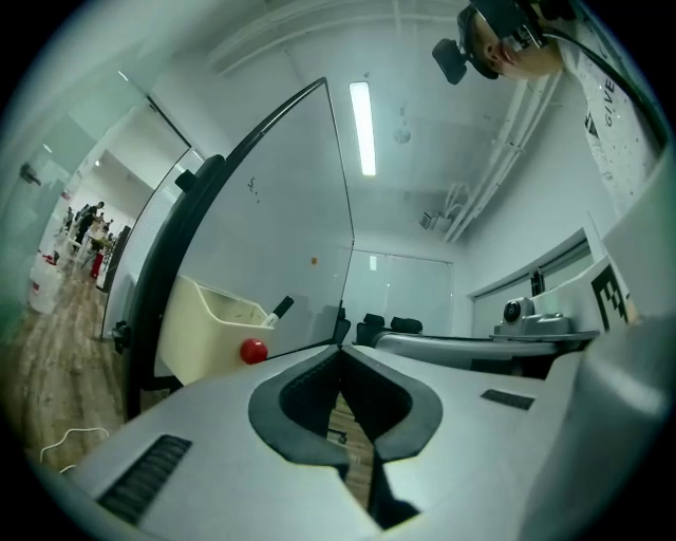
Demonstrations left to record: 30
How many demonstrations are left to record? There are 30 demonstrations left to record.
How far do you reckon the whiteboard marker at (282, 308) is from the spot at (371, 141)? Approximately 85.3 inches
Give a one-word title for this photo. Office
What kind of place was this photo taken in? It was taken indoors, in a white-walled room with a strip light on the ceiling and glass panels.
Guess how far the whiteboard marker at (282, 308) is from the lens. Approximately 9.7 inches
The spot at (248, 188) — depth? Approximately 10.1 inches
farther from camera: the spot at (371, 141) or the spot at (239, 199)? The spot at (371, 141)
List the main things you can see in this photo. There is a whiteboard, a cream holder with a pen in it, a red ball-shaped object, a ceiling light, a table, some dark chairs, a person wearing headgear, and gripper jaws.
